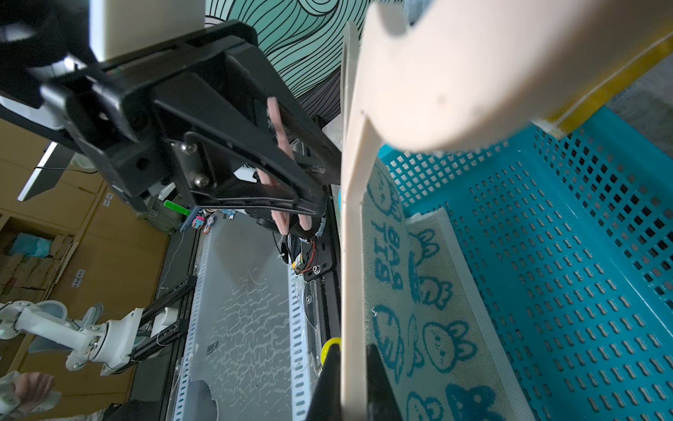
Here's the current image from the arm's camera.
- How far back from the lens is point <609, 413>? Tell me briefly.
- Point <609, 413> sits about 0.207 meters away.
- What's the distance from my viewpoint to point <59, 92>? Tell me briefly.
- It's roughly 0.100 meters from the lens.
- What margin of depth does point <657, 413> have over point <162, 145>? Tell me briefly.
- 0.063 meters.
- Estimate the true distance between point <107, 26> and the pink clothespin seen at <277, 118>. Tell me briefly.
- Roughly 0.069 meters.
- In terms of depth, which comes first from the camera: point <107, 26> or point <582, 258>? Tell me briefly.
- Point <107, 26> is nearer.
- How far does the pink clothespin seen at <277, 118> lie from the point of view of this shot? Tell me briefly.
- I'd say 0.132 meters.
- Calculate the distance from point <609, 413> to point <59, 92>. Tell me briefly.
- It comes to 0.399 meters.
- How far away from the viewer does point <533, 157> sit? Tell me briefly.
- It's about 0.315 meters away.
